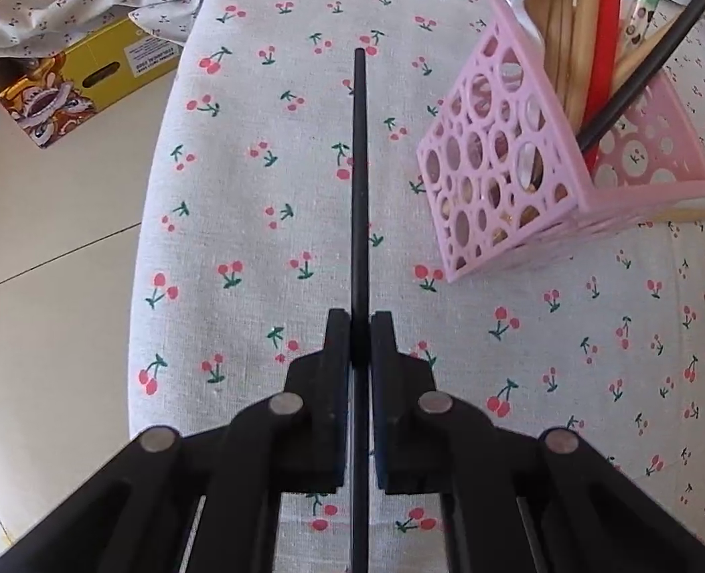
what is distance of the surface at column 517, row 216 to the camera It's about 115 millimeters away.
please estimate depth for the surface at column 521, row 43 Estimated at 90 millimeters.
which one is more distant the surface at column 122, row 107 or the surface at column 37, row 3 My answer is the surface at column 122, row 107.
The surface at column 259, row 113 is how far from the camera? 179 millimeters.
